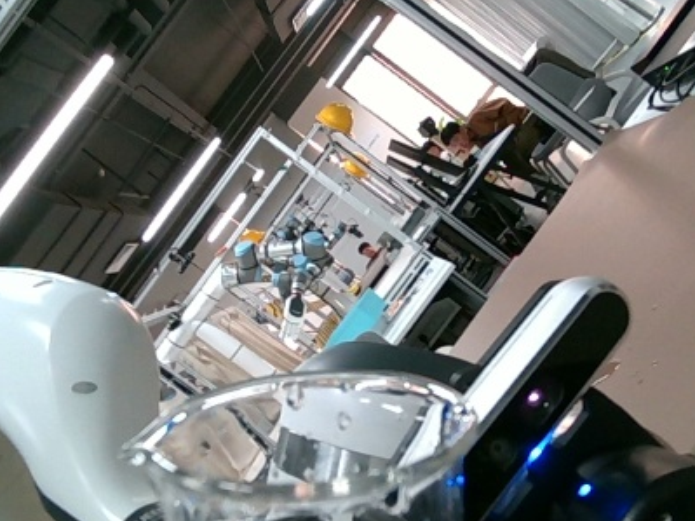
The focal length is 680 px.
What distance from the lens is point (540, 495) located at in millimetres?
207

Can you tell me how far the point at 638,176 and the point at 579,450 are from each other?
0.89m

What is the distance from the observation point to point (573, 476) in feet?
0.68

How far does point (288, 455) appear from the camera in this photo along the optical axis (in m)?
0.13

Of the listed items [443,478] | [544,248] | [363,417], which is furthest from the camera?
[544,248]

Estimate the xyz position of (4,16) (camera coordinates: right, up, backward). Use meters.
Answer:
(-0.683, 0.487, -1.380)

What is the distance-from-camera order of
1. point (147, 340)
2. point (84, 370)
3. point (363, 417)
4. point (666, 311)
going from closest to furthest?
point (363, 417)
point (84, 370)
point (147, 340)
point (666, 311)

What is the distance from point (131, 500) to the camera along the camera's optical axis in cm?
36.8

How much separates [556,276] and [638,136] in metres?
0.32

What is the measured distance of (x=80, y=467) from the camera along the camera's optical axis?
374 mm

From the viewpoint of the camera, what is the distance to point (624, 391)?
613mm

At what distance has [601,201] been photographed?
1.09m

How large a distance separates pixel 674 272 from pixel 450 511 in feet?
2.16

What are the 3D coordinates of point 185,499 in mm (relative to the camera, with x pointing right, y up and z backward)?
(-23, -35, -99)

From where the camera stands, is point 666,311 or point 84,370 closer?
point 84,370

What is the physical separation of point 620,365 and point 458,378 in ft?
1.59

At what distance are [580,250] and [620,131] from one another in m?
0.39

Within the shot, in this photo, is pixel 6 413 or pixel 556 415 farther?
pixel 6 413

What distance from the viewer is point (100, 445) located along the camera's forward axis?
1.248 feet

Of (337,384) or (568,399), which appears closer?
(337,384)

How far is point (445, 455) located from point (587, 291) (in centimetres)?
11.3

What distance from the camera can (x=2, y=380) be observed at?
406 mm

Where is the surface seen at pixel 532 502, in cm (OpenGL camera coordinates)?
(5.8, -7.6, -20.6)
